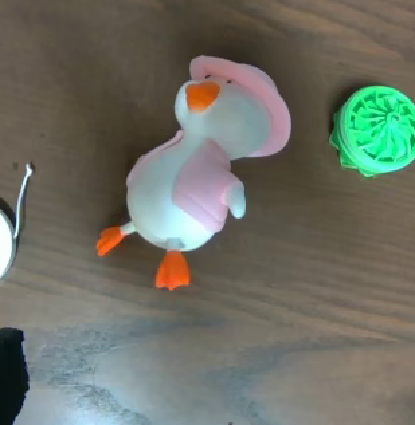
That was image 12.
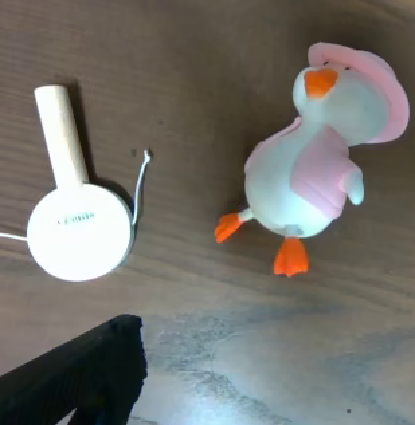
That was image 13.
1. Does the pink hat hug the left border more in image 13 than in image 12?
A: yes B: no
B
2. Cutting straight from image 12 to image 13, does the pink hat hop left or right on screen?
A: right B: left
A
